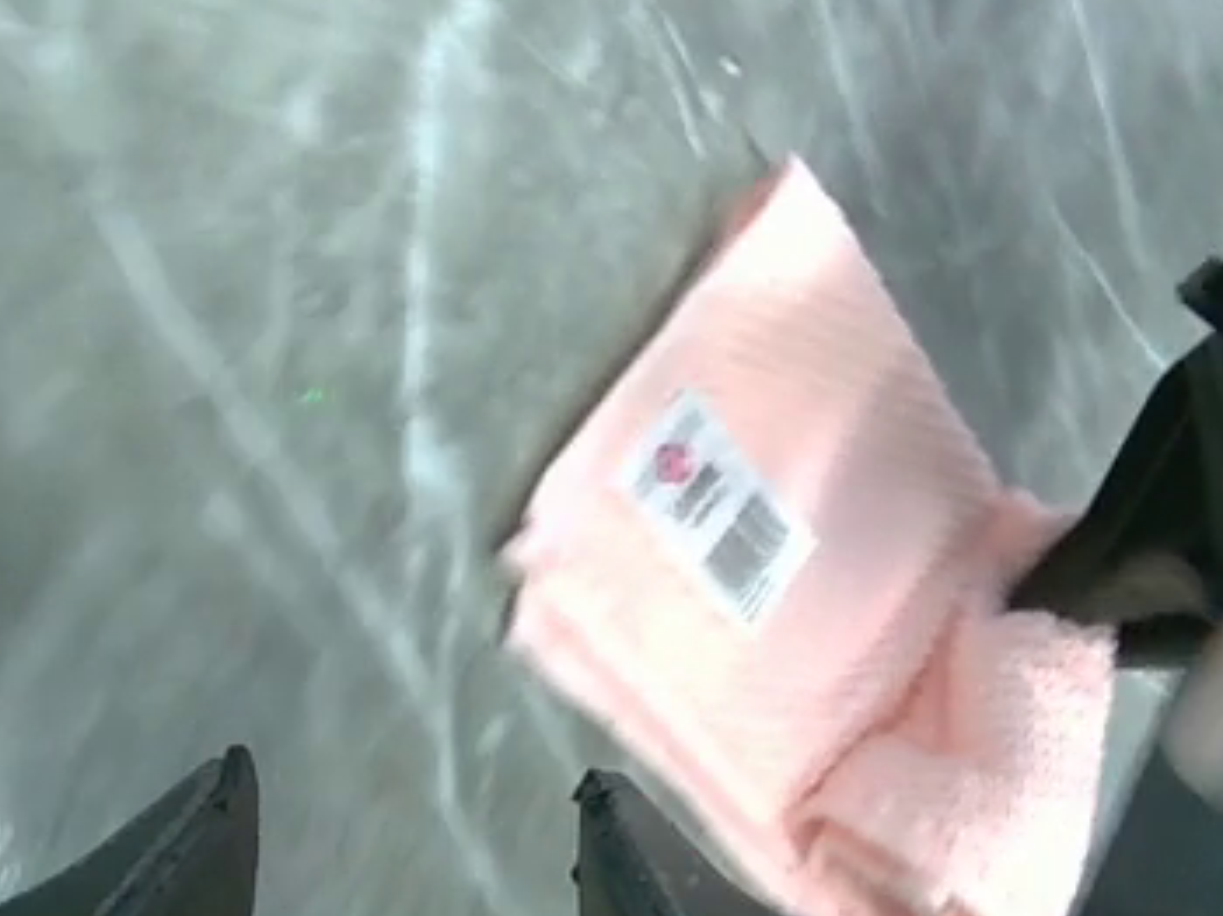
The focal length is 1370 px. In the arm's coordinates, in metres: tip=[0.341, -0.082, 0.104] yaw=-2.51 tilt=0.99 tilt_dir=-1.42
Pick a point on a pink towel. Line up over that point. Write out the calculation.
Pink towel: pixel (766, 557)
Going straight down, the gripper lands at: (101, 714)
Gap right in the picture ~ 0.160 m
Gap up in the picture ~ 0.028 m
Picture right, in the arm's axes = (cos(yaw), sin(yaw)) = (cos(-2.51), sin(-2.51)) = (-0.807, -0.590)
Picture up, in the arm's axes = (-sin(yaw), cos(yaw)) = (0.590, -0.807)
Move = gap right * picture right + gap up * picture up = 0.160 * (-0.807, -0.590) + 0.028 * (0.590, -0.807) = (-0.113, -0.117) m
Target = tip + move = (0.341, -0.082) + (-0.113, -0.117) = (0.228, -0.199) m
Length of the move = sqrt((-0.113)**2 + (-0.117)**2) = 0.163 m
Lined up before moving (within 0.02 m)? 0.163 >= 0.02, so no
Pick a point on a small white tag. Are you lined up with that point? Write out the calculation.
Small white tag: pixel (690, 477)
Going straight down, the gripper lands at: (101, 714)
Gap right in the picture ~ 0.135 m
Gap up in the picture ~ 0.045 m
Picture right, in the arm's axes = (cos(yaw), sin(yaw)) = (cos(-2.51), sin(-2.51)) = (-0.807, -0.590)
Picture up, in the arm's axes = (-sin(yaw), cos(yaw)) = (0.590, -0.807)
Move = gap right * picture right + gap up * picture up = 0.135 * (-0.807, -0.590) + 0.045 * (0.590, -0.807) = (-0.082, -0.116) m
Target = tip + move = (0.341, -0.082) + (-0.082, -0.116) = (0.259, -0.198) m
Length of the move = sqrt((-0.082)**2 + (-0.116)**2) = 0.142 m
Lined up (within 0.02 m)? 0.142 >= 0.02, so no
